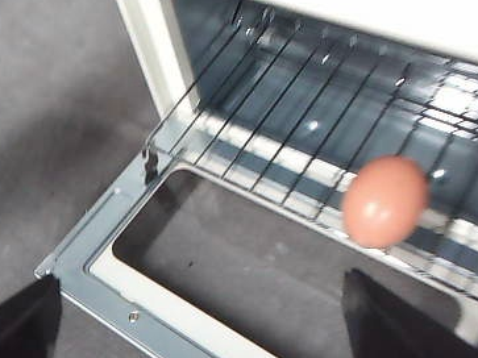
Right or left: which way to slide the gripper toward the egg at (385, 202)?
right
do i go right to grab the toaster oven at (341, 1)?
yes
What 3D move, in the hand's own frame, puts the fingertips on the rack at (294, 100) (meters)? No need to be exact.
right 0.08 / down 0.07 / forward 0.37
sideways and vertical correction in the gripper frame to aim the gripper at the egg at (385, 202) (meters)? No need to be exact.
right 0.10 / down 0.08
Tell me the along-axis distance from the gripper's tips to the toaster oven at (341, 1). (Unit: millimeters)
189
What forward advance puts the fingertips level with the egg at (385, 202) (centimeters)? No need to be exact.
20
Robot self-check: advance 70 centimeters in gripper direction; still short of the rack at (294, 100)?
no
